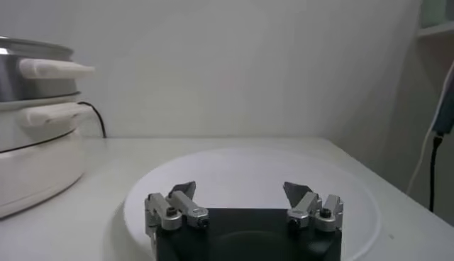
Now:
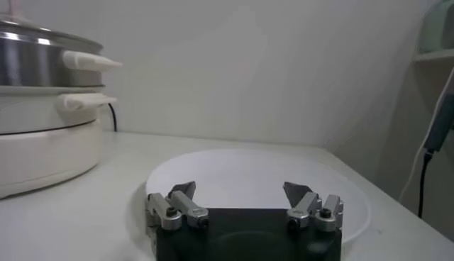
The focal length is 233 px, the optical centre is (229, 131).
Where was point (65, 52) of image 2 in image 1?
[21, 61]
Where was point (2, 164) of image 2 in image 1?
out of view
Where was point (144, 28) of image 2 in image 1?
[124, 26]
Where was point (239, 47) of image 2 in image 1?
[227, 38]
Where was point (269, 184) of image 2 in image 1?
[266, 186]
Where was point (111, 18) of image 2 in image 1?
[88, 18]
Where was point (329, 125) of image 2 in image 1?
[329, 114]
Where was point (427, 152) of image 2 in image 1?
[436, 136]
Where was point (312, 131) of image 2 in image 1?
[312, 121]
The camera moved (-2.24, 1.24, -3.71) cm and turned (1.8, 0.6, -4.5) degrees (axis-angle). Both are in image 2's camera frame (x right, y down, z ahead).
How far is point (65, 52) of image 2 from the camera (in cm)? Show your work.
In image 1: (21, 61)
Lens distortion: small
With the camera's turn undone = (21, 61) rotated by (-1.8, -0.6, 4.5) degrees = (25, 52)
Parallax in x = 25 - 65 = -40 px
Pixels from centre = 25 - 229 = -204 px
Depth = (focal length * move right - pixels from centre * move ahead) / parallax = (233 * (-2.24) - (-204) * (-3.71)) / (-40) = (-521.92 - 756.84) / (-40) = -1278.76 / (-40) = 32.0 cm
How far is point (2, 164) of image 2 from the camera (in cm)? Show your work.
In image 1: out of view, so can't triangulate
Depth ~ 29.1 cm
